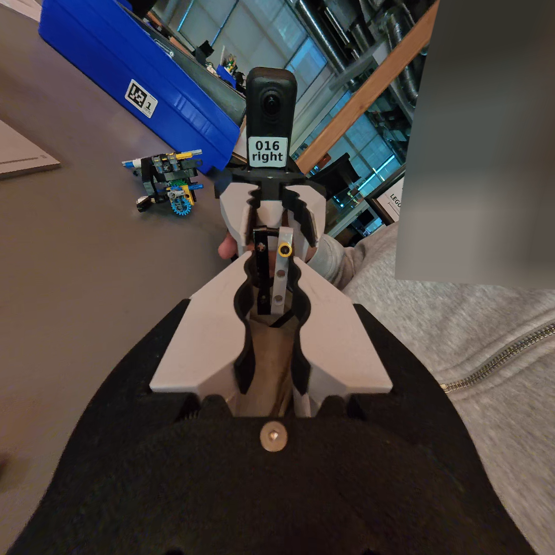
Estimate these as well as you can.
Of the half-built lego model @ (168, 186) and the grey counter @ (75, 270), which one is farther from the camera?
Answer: The half-built lego model
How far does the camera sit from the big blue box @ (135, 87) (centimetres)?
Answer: 34.9 cm
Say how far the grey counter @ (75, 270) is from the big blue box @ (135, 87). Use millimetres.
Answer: 357 mm
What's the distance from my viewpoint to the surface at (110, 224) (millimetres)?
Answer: 190 mm
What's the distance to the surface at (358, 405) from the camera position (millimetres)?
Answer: 61 mm
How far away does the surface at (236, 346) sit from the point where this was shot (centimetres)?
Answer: 7.5 cm
